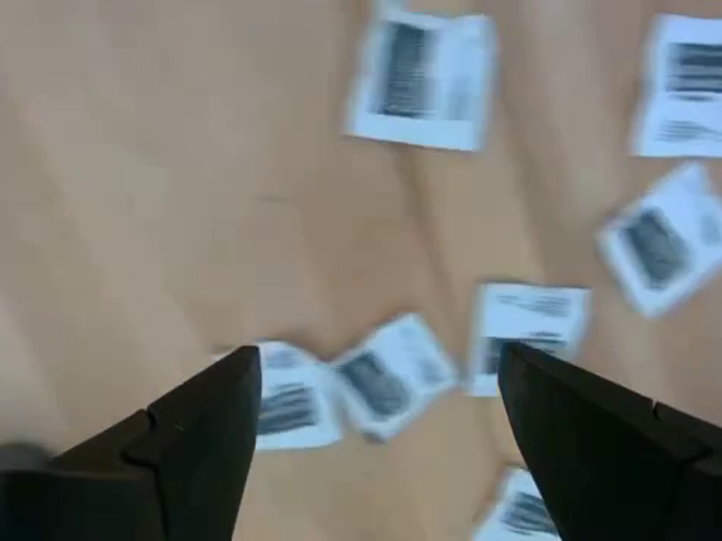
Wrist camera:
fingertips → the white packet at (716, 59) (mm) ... 202
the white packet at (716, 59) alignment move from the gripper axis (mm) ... 147 to the right / 71 up
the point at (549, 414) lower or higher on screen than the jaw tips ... lower
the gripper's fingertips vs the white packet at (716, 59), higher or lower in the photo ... lower
